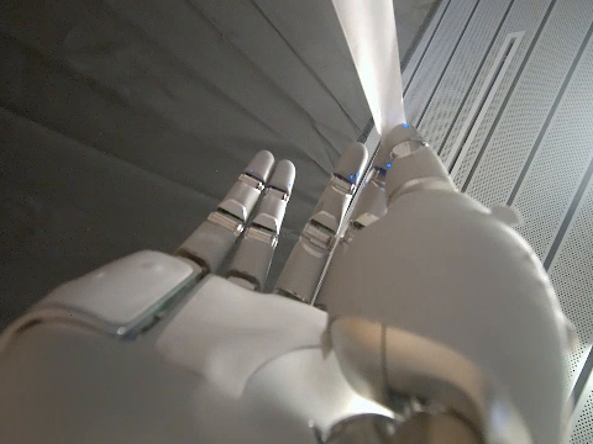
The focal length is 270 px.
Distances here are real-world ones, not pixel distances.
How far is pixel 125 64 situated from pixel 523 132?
1.40 meters

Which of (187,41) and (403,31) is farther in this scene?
(403,31)

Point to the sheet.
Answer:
[374,62]

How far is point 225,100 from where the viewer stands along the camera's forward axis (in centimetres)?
59.1

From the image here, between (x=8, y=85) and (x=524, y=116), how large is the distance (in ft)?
5.18

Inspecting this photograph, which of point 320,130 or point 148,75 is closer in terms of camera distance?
point 148,75

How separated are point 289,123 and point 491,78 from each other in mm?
1214

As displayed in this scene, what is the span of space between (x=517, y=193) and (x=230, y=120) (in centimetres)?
112.9

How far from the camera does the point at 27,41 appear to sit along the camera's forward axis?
409mm

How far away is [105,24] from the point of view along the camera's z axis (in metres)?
0.45

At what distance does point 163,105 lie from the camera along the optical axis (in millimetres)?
529

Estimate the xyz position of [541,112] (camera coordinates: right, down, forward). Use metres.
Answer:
(1.005, -0.413, 1.098)

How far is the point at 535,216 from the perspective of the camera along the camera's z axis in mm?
997

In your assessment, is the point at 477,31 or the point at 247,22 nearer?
the point at 247,22

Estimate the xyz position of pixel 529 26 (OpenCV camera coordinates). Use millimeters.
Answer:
(1076, -833, 1252)

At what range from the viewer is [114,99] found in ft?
1.59

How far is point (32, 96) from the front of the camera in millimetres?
430

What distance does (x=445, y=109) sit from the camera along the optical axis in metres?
1.45
